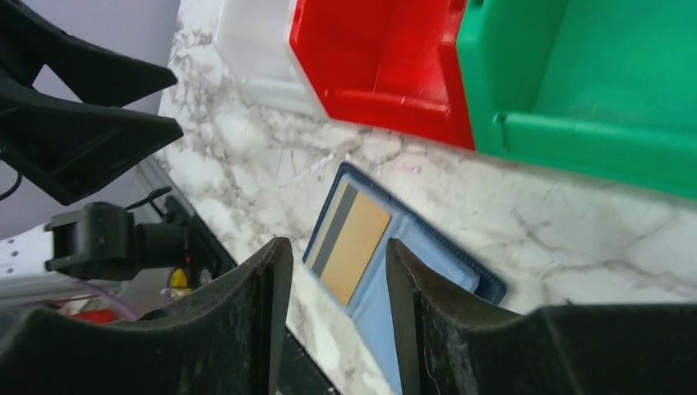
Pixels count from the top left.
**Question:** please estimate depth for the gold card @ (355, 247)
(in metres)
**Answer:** The gold card @ (355, 247) sits about 0.272 metres away.

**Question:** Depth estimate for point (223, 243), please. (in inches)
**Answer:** That's 17.5 inches.

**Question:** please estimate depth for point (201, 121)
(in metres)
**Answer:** It's roughly 0.500 metres from the lens.

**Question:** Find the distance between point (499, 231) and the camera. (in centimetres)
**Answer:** Point (499, 231) sits about 20.8 centimetres away.

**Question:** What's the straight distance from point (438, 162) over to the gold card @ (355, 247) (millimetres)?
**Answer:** My estimate is 89 millimetres.

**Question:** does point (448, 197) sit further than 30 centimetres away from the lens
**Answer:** No.

